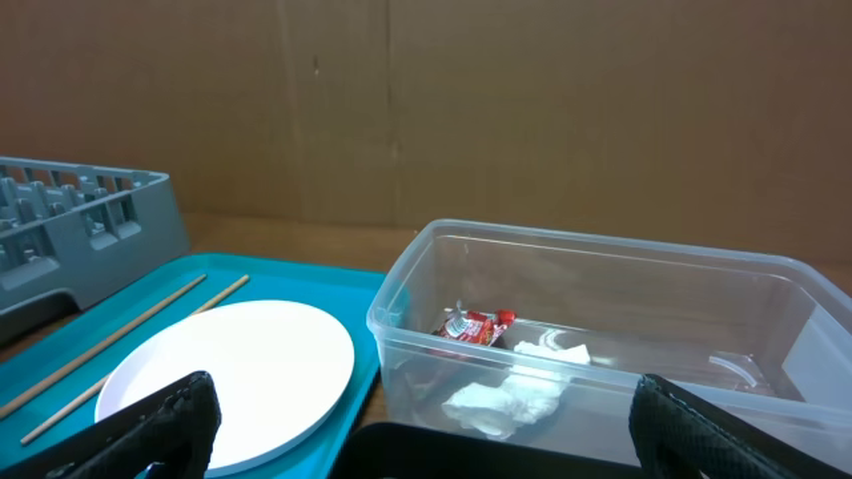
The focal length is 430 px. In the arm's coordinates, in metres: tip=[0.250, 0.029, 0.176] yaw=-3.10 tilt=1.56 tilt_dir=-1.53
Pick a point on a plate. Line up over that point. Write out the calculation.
Plate: pixel (273, 350)
Where the gripper would land: below the image
Gap right in the image ≈ -0.131 m
Gap up in the image ≈ 0.228 m
Image right, in the arm's axes = (cos(yaw), sin(yaw)) = (cos(-3.10), sin(-3.10)) = (-0.999, -0.042)
Image up, in the arm's axes = (-sin(yaw), cos(yaw)) = (0.042, -0.999)
Move = gap right × image right + gap up × image up = -0.131 × (-0.999, -0.042) + 0.228 × (0.042, -0.999) = (0.140, -0.222) m
Goal = tip + move = (0.250, 0.029) + (0.140, -0.222) = (0.390, -0.193) m
Distance to move = √(0.140² + (-0.222)²) = 0.262 m
Lined up before moving (within 0.02 m)? 0.262 ≥ 0.02, so no
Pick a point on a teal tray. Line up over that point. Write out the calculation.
Teal tray: pixel (338, 290)
Where the gripper would land: below the image
Gap right in the image ≈ -0.094 m
Gap up in the image ≈ 0.338 m
Image right, in the arm's axes = (cos(yaw), sin(yaw)) = (cos(-3.10), sin(-3.10)) = (-0.999, -0.042)
Image up, in the arm's axes = (-sin(yaw), cos(yaw)) = (0.042, -0.999)
Move = gap right × image right + gap up × image up = -0.094 × (-0.999, -0.042) + 0.338 × (0.042, -0.999) = (0.108, -0.334) m
Goal = tip + move = (0.250, 0.029) + (0.108, -0.334) = (0.358, -0.305) m
Distance to move = √(0.108² + (-0.334)²) = 0.351 m
Lined up before moving (within 0.02 m)? 0.351 ≥ 0.02, so no
